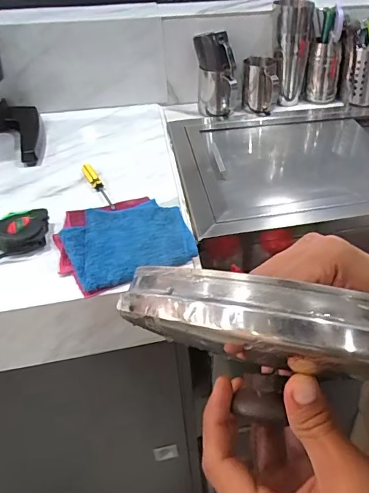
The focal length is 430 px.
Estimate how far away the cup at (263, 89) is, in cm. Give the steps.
Opposite edges: (262, 56), (259, 114)
True size ≈ 13.5 cm
Size in the image = √((262 − 259)² + (114 − 56)²) = 58 px
Depth = focal length × true size / size in the image = 430 × 13.5 / 58 = 100.1 cm
